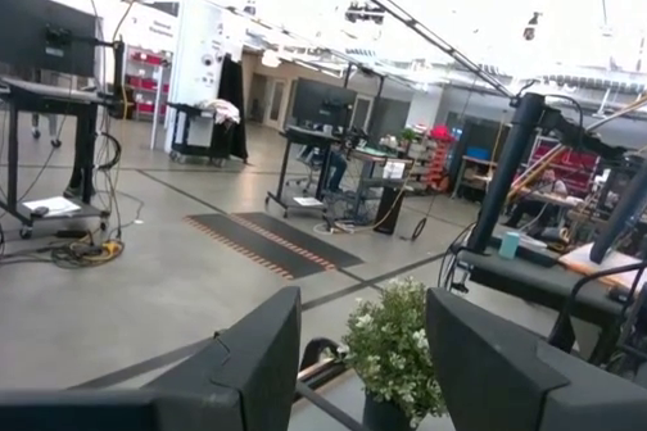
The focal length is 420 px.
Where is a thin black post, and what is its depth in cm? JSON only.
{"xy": [526, 117], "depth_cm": 91.0}
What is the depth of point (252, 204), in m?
4.46
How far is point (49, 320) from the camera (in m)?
1.95
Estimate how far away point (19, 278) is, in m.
2.22
